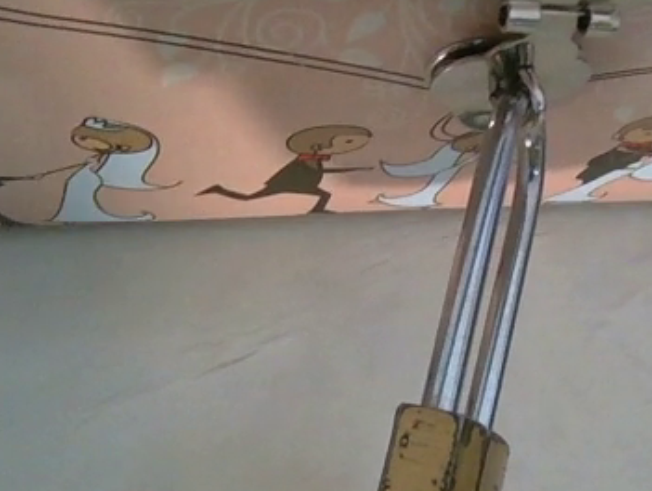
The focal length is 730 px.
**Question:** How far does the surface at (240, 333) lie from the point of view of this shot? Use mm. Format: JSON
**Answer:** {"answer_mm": 142}

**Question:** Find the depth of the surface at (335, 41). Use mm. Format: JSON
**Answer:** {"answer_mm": 90}

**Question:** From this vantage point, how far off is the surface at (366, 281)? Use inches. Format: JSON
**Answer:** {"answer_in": 5.9}

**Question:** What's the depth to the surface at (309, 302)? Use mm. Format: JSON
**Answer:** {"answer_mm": 147}

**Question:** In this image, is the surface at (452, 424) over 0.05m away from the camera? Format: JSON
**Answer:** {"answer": true}

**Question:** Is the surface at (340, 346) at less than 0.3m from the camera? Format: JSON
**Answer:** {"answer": true}

